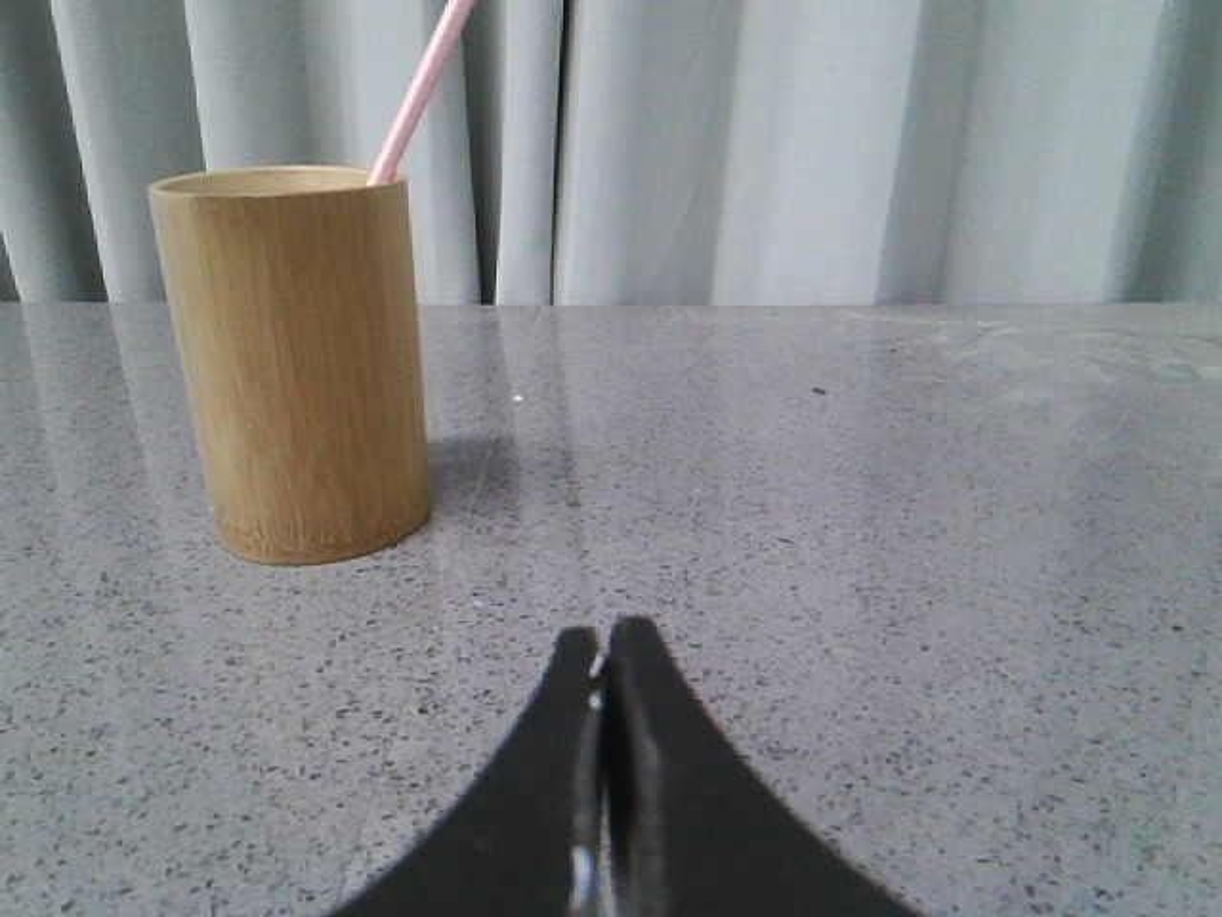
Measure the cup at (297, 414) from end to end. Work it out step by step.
True span ≈ 14.7 cm
Opposite edges: (275, 167), (311, 561)
Span in pixels = √((311 − 275)² + (561 − 167)²) = 396 px
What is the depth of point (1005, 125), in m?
0.667
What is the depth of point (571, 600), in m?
0.309
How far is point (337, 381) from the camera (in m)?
0.310
